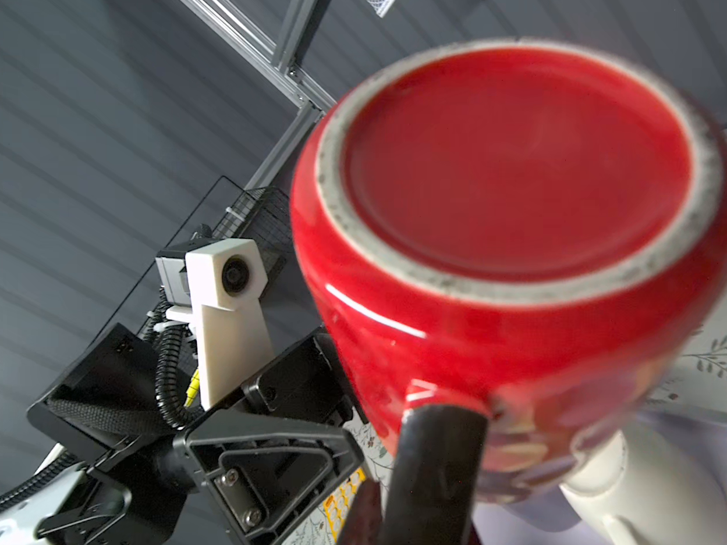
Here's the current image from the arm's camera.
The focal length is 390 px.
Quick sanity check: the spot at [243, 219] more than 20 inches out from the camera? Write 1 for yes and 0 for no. 1
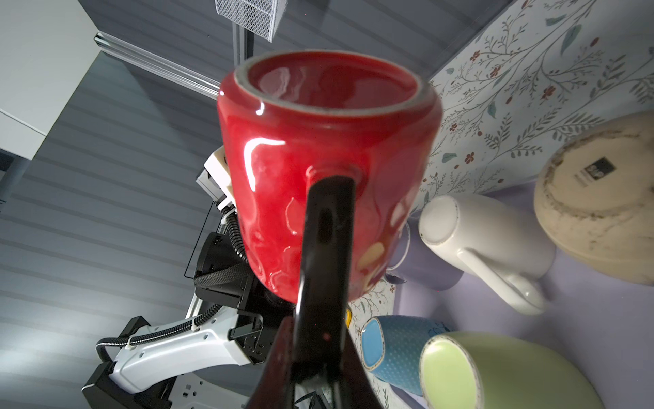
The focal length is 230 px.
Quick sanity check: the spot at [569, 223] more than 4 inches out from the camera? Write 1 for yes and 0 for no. 1
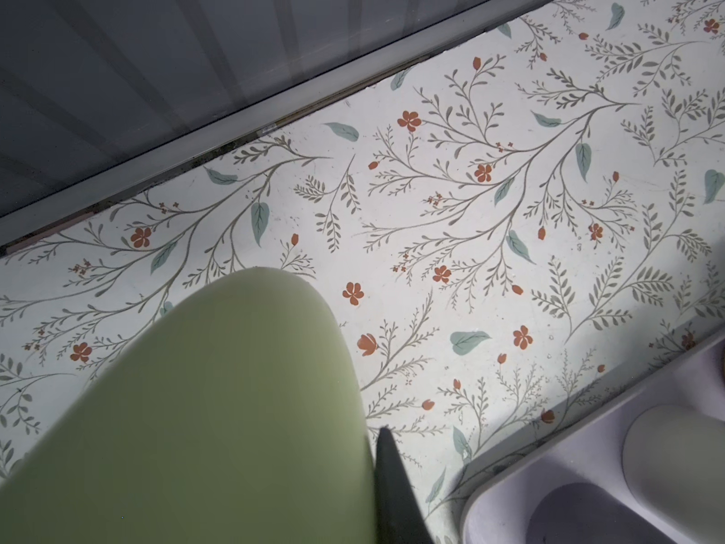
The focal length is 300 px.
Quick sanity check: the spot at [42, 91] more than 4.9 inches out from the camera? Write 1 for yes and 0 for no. 1
